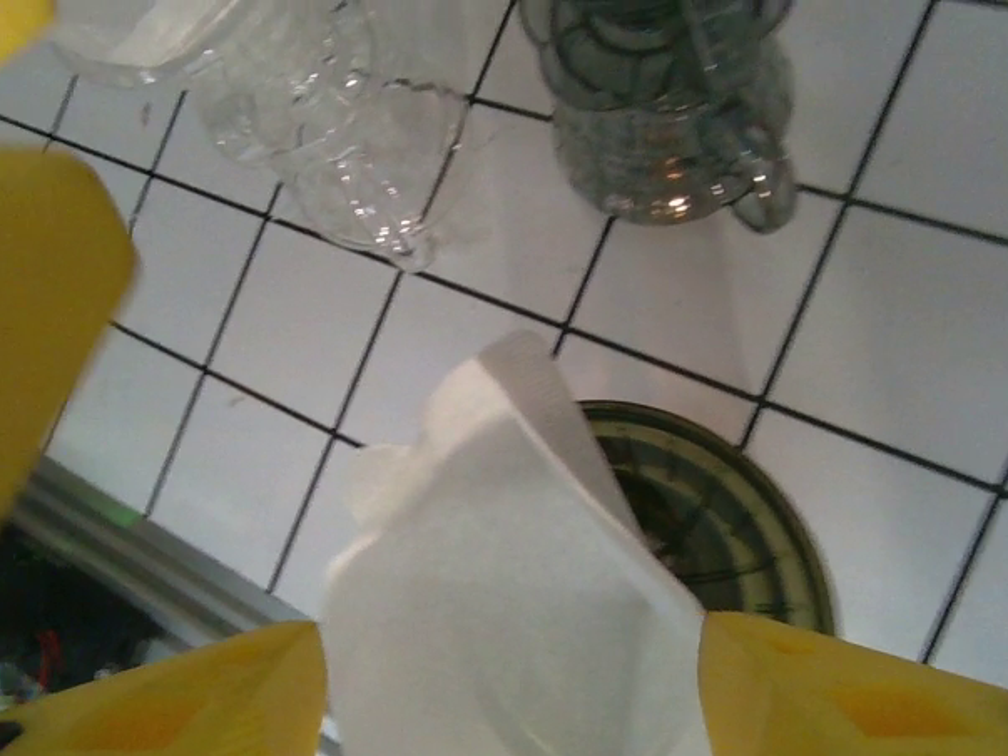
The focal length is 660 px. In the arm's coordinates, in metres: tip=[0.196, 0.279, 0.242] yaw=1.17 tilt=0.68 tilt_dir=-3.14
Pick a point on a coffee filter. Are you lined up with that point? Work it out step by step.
Coffee filter: at (512, 636)
Spot straight below the gripper: (605, 586)
Offset right in the picture ~ -0.023 m
Offset up in the picture ~ -0.012 m
Picture right, in the arm's axes = (cos(yaw), sin(yaw)) = (cos(1.17), sin(1.17)) = (0.390, 0.921)
Picture up, in the arm's axes = (-sin(yaw), cos(yaw)) = (-0.921, 0.390)
Move = offset right * picture right + offset up * picture up = -0.023 * (0.390, 0.921) + (-0.012) * (-0.921, 0.390) = (0.002, -0.026) m
Goal = tip + move = (0.196, 0.279) + (0.002, -0.026) = (0.198, 0.253) m
Distance to move = sqrt(0.002**2 + (-0.026)**2) = 0.026 m
Lined up (within 0.02 m)? 0.026 >= 0.02, so no
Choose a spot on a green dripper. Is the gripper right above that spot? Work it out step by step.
Green dripper: at (746, 519)
Spot straight below the gripper: (605, 586)
Offset right in the picture ~ 0.036 m
Offset up in the picture ~ 0.016 m
Picture right, in the arm's axes = (cos(yaw), sin(yaw)) = (cos(1.17), sin(1.17)) = (0.390, 0.921)
Picture up, in the arm's axes = (-sin(yaw), cos(yaw)) = (-0.921, 0.390)
Move = offset right * picture right + offset up * picture up = 0.036 * (0.390, 0.921) + 0.016 * (-0.921, 0.390) = (-0.001, 0.039) m
Goal = tip + move = (0.196, 0.279) + (-0.001, 0.039) = (0.195, 0.318) m
Distance to move = sqrt((-0.001)**2 + 0.039**2) = 0.039 m
Lined up (within 0.02 m)? 0.039 >= 0.02, so no
